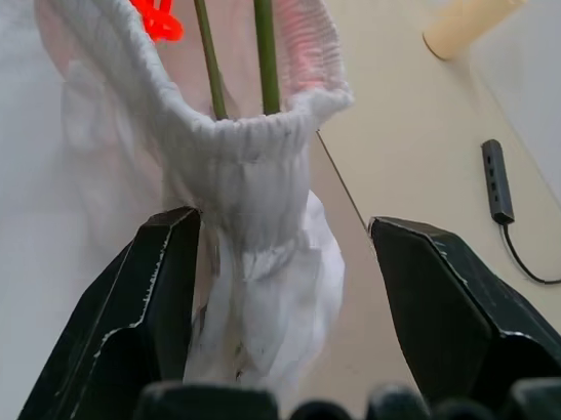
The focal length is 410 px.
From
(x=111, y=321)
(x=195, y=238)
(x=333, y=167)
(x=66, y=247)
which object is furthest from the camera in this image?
(x=333, y=167)

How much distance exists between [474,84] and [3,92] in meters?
0.590

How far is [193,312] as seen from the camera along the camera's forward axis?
0.089 metres

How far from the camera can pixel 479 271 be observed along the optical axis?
71mm

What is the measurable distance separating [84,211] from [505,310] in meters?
0.196

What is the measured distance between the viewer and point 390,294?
92mm

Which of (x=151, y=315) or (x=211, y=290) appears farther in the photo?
(x=211, y=290)

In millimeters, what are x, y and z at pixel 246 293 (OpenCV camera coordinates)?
(-8, 18, 90)

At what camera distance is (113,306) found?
0.062 metres

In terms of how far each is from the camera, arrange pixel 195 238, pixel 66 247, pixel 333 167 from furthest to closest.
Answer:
pixel 333 167, pixel 66 247, pixel 195 238

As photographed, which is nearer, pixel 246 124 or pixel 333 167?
pixel 246 124

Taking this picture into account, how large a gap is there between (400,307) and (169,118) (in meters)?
0.061

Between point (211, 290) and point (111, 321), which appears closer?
point (111, 321)

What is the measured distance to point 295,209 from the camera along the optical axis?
8.5cm

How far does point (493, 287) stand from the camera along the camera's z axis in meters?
0.068

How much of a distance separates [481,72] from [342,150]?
367 mm

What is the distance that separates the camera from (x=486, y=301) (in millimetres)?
65

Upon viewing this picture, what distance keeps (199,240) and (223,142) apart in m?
0.029

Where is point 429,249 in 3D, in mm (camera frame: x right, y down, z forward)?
(27, 7, 77)

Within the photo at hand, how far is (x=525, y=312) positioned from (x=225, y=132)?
0.055 metres

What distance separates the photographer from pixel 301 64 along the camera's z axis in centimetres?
9.7

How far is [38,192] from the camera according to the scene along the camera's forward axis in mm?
201

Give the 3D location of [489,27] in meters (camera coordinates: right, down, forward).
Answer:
(0.255, -0.223, 0.496)
